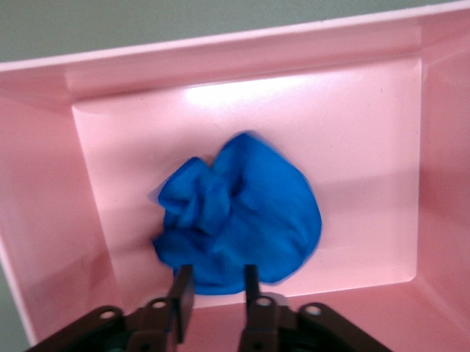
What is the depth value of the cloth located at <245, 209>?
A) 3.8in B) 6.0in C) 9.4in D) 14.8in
C
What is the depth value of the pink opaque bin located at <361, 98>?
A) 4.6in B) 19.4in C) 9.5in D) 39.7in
C
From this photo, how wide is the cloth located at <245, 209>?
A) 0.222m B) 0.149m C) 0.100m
B
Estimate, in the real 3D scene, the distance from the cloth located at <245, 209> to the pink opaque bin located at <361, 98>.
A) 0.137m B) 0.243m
A
